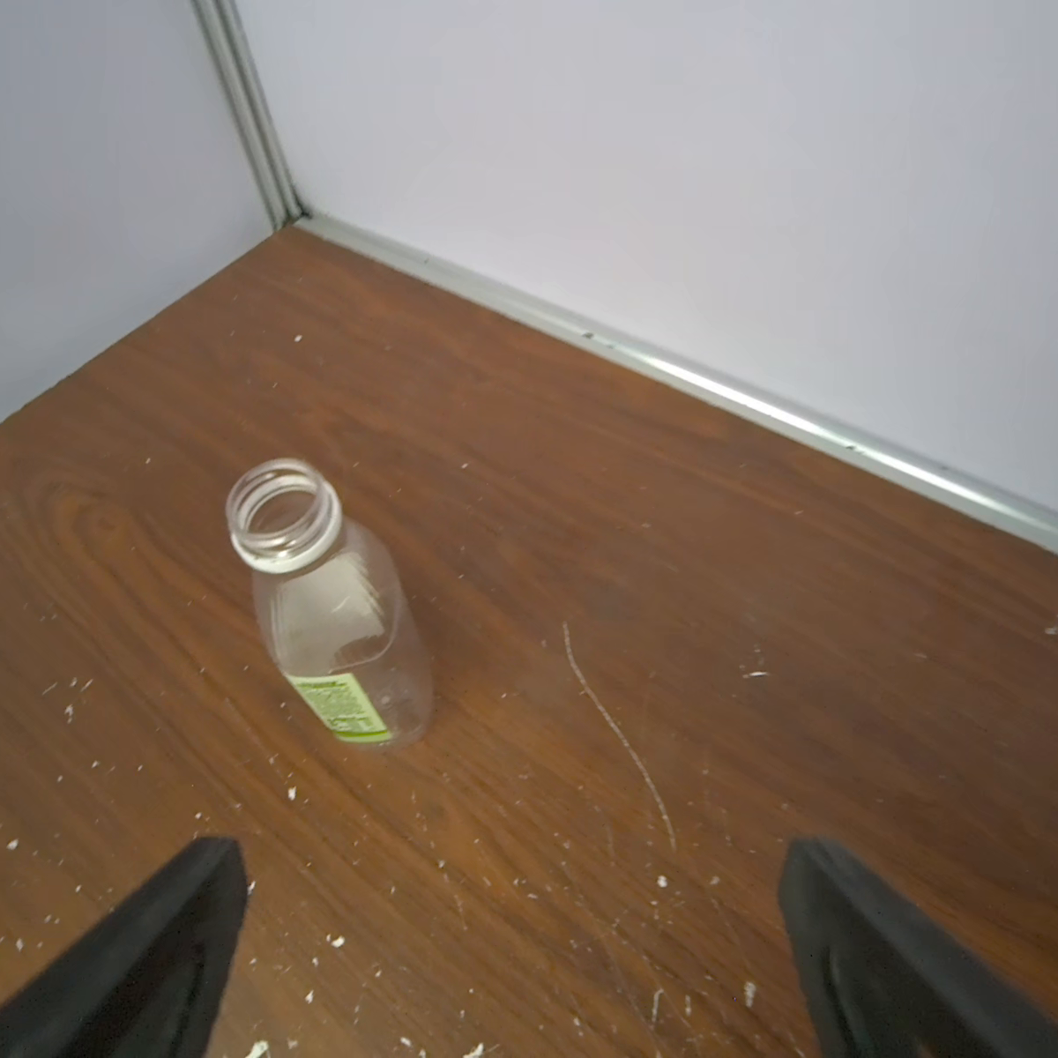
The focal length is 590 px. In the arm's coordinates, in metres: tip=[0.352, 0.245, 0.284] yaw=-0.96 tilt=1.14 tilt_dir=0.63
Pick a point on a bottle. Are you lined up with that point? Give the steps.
Bottle: at (337, 626)
Going straight down, the gripper lands at: (502, 987)
Error right in the image ≈ -0.070 m
Error up in the image ≈ 0.111 m
Image right, in the arm's axes = (cos(yaw), sin(yaw)) = (cos(-0.96), sin(-0.96)) = (0.574, -0.819)
Image up, in the arm's axes = (-sin(yaw), cos(yaw)) = (0.819, 0.574)
Move = error right · image right + error up · image up = -0.070 · (0.574, -0.819) + 0.111 · (0.819, 0.574) = (0.051, 0.121) m
New position = tip + move = (0.352, 0.245) + (0.051, 0.121) = (0.403, 0.366) m
Distance to move = √(0.051² + 0.121²) = 0.131 m
Lined up (within 0.02 m)? 0.131 ≥ 0.02, so no
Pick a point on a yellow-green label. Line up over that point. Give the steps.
Yellow-green label: at (337, 699)
Going straight down, the gripper lands at: (502, 987)
Error right in the image ≈ -0.080 m
Error up in the image ≈ 0.102 m
Image right, in the arm's axes = (cos(yaw), sin(yaw)) = (cos(-0.96), sin(-0.96)) = (0.574, -0.819)
Image up, in the arm's axes = (-sin(yaw), cos(yaw)) = (0.819, 0.574)
Move = error right · image right + error up · image up = -0.080 · (0.574, -0.819) + 0.102 · (0.819, 0.574) = (0.038, 0.124) m
New position = tip + move = (0.352, 0.245) + (0.038, 0.124) = (0.390, 0.369) m
Distance to move = √(0.038² + 0.124²) = 0.130 m
Already lined up (within 0.02 m)? 0.130 ≥ 0.02, so no
